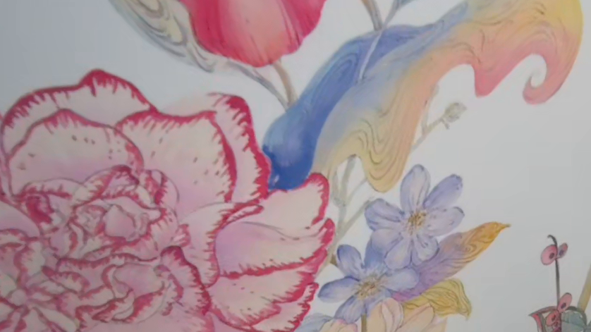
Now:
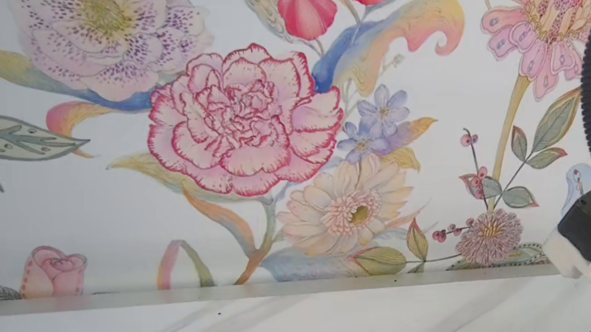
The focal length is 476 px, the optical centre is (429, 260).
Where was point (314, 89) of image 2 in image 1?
[269, 182]
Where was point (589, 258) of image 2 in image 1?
moved
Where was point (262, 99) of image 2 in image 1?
[132, 213]
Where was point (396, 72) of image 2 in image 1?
[447, 139]
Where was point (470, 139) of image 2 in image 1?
[556, 252]
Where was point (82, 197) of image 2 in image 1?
out of view
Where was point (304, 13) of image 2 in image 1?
out of view
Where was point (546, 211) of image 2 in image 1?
out of view
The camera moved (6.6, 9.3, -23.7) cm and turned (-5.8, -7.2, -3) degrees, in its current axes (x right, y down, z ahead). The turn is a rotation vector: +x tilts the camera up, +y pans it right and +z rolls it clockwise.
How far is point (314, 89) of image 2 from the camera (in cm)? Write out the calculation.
Match in image 1: (269, 182)
Lens distortion: small, but non-square pixels can throw off triangulation
Depth ≈ 41.4 cm
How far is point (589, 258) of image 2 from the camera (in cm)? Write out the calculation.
Match in image 1: it moved, so can't triangulate
Depth ≈ 27.6 cm
